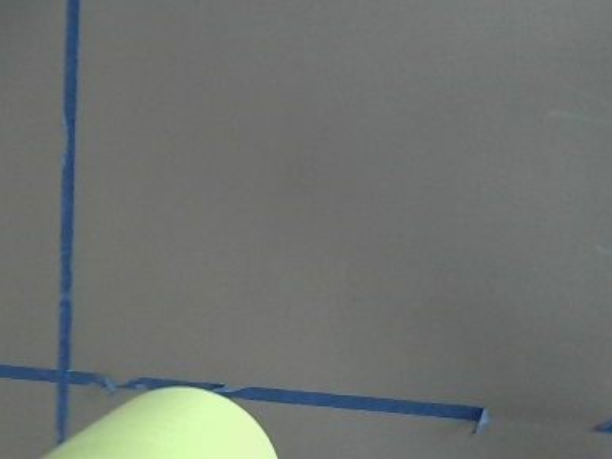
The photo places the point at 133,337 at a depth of 53.7 cm.
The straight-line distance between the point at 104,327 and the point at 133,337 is 2.3 cm.
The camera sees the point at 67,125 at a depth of 53.2 cm.
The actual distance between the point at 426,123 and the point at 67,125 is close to 25.9 cm.
